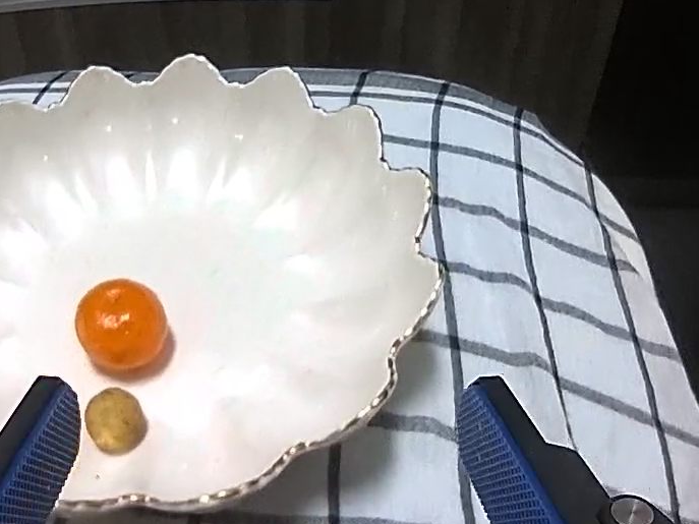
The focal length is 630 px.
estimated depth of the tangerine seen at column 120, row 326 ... 10.9 inches
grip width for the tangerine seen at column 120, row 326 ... 1.7 inches
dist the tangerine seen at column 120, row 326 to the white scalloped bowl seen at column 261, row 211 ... 4.8 inches
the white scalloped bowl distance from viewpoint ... 14.5 inches
